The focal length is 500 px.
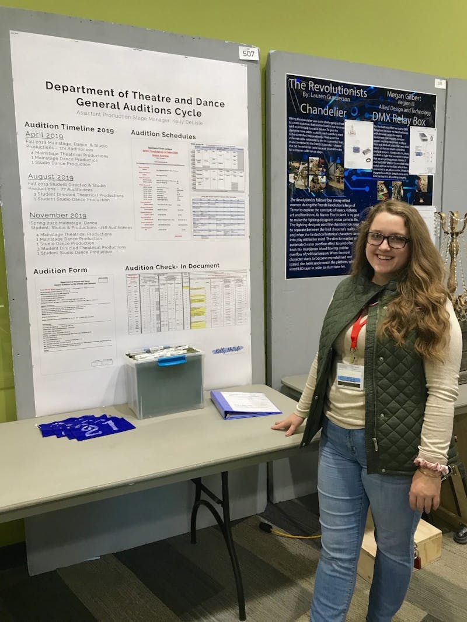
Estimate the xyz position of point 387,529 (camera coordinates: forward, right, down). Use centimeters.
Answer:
(155, 48, 68)

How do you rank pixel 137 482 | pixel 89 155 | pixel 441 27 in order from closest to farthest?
pixel 137 482, pixel 89 155, pixel 441 27

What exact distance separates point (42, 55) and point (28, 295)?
0.92 metres

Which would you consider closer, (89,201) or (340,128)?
(89,201)

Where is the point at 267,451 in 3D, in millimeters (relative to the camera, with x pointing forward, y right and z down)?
(1730, 117, 489)

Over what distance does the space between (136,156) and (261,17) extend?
95 centimetres

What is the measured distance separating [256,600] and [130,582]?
543mm

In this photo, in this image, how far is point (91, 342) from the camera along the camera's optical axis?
2107 mm

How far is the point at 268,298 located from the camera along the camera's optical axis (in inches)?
99.2

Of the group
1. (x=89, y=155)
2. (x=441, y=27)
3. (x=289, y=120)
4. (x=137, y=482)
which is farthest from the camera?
(x=441, y=27)

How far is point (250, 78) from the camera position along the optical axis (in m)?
2.29

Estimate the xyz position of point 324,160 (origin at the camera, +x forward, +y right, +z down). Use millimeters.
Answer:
(2521, 463, -763)

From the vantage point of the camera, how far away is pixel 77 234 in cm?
203

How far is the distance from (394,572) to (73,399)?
4.50 feet

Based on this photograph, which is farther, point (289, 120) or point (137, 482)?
point (289, 120)

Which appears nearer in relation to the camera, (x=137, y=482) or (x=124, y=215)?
(x=137, y=482)

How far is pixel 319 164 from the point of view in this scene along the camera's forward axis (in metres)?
2.51

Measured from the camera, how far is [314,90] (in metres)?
2.44

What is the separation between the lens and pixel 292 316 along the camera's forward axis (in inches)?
101

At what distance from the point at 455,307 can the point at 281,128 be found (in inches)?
46.0

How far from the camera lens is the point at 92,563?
2244 mm

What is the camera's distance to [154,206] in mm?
2160

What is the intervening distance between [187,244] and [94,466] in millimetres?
1056
